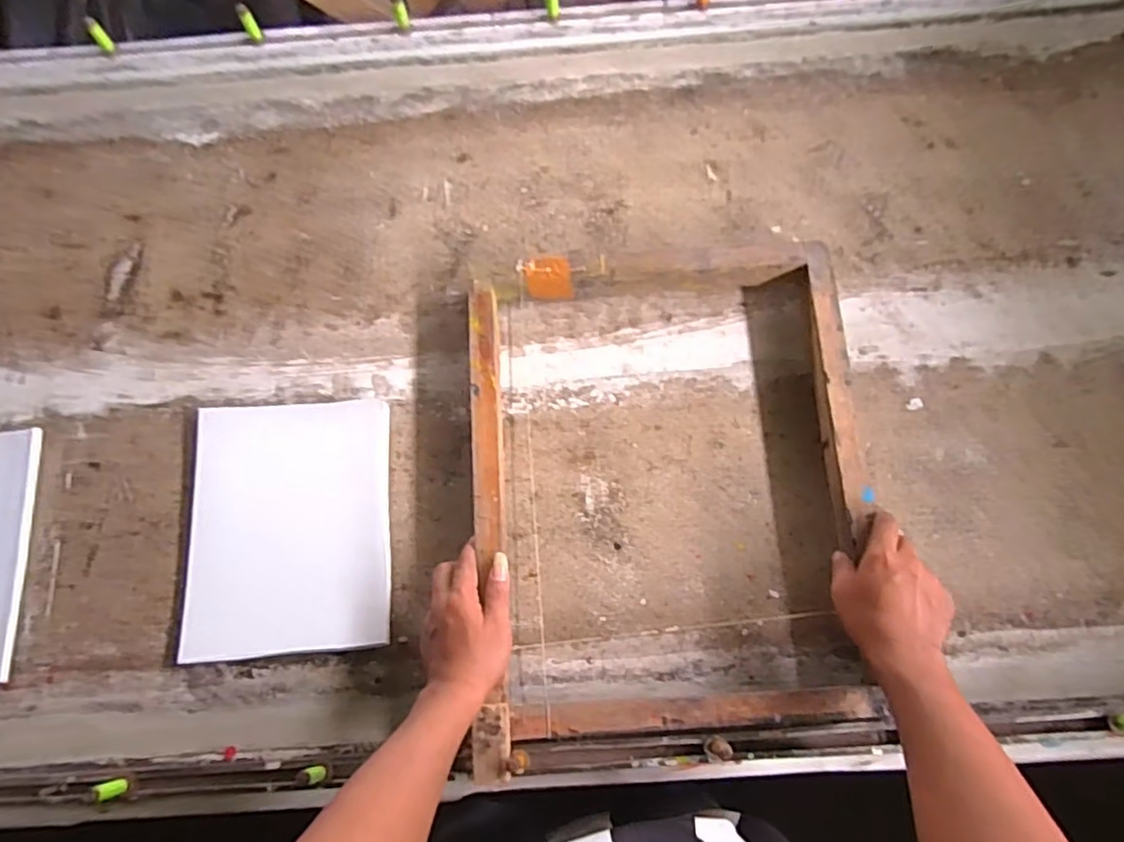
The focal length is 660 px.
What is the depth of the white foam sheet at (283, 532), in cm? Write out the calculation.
Edge pixels: (286, 403), (286, 658)
Real size ≈ 27.9 cm
Size in the image = 658 - 403 = 255 px
Distance = focal length * real size / size in the image = 660 * 27.9 / 255 = 72.2 cm
